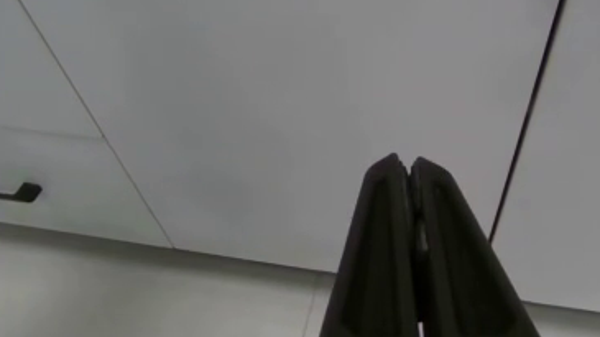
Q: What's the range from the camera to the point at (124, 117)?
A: 534 mm
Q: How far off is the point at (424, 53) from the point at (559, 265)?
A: 311 mm
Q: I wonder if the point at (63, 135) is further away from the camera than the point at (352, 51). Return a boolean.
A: True
